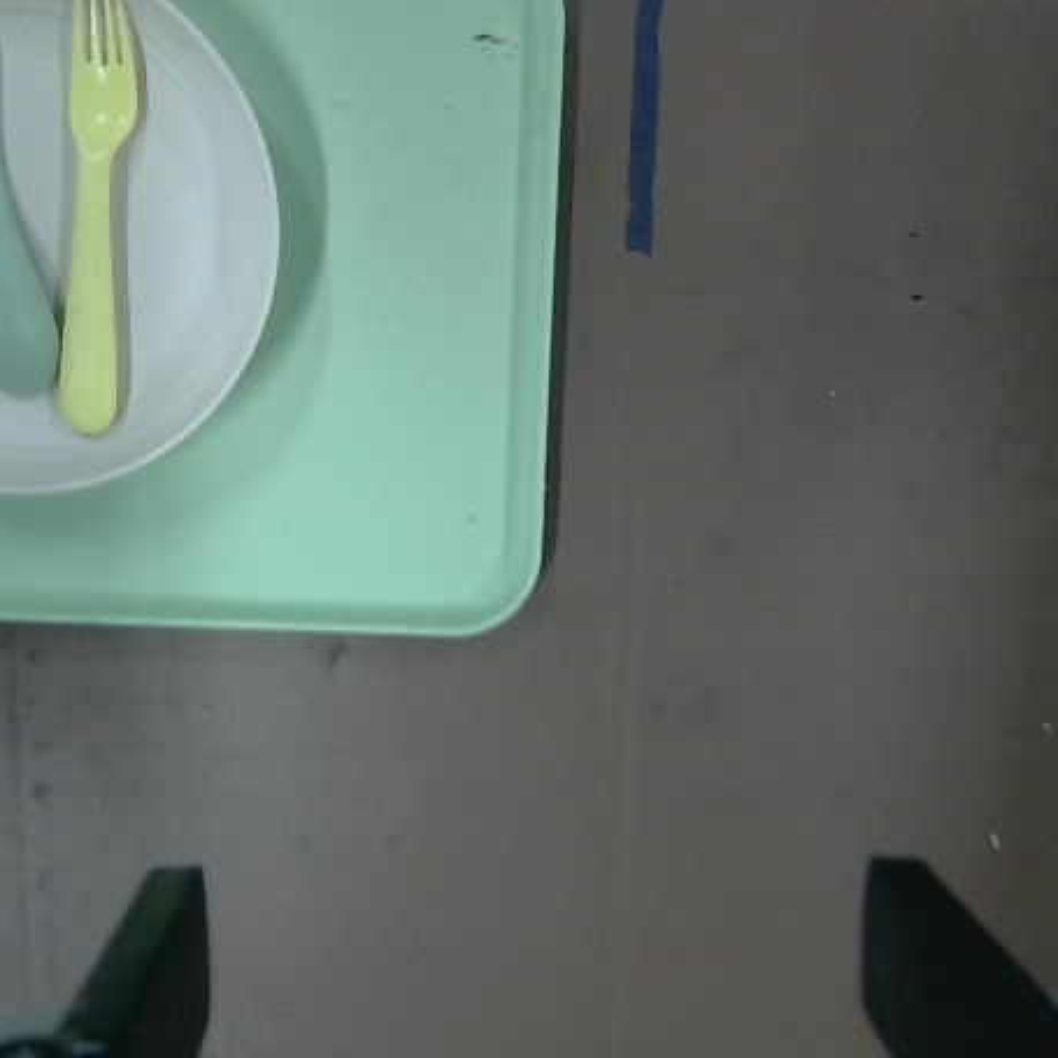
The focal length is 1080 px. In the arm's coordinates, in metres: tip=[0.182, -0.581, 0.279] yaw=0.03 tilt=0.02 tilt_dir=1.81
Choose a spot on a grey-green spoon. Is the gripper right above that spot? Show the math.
Grey-green spoon: pixel (8, 315)
Where the gripper would land: (488, 589)
Error right in the picture ≈ -0.180 m
Error up in the picture ≈ 0.111 m
Picture right, in the arm's axes = (cos(yaw), sin(yaw)) = (cos(0.03), sin(0.03)) = (1.000, 0.030)
Picture up, in the arm's axes = (-sin(yaw), cos(yaw)) = (-0.030, 1.000)
Move = error right * picture right + error up * picture up = -0.180 * (1.000, 0.030) + 0.111 * (-0.030, 1.000) = (-0.183, 0.106) m
New position = tip + move = (0.182, -0.581) + (-0.183, 0.106) = (-0.001, -0.475) m
Length of the move = sqrt((-0.183)^2 + 0.106^2) = 0.211 m
Lined up (within 0.02 m)? 0.211 >= 0.02, so no
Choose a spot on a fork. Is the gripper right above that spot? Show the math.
Fork: pixel (105, 52)
Where the gripper would land: (488, 589)
Error right in the picture ≈ -0.134 m
Error up in the picture ≈ 0.204 m
Picture right, in the arm's axes = (cos(yaw), sin(yaw)) = (cos(0.03), sin(0.03)) = (1.000, 0.030)
Picture up, in the arm's axes = (-sin(yaw), cos(yaw)) = (-0.030, 1.000)
Move = error right * picture right + error up * picture up = -0.134 * (1.000, 0.030) + 0.204 * (-0.030, 1.000) = (-0.140, 0.200) m
New position = tip + move = (0.182, -0.581) + (-0.140, 0.200) = (0.042, -0.381) m
Length of the move = sqrt((-0.140)^2 + 0.200^2) = 0.244 m
Lined up (within 0.02 m)? 0.244 >= 0.02, so no
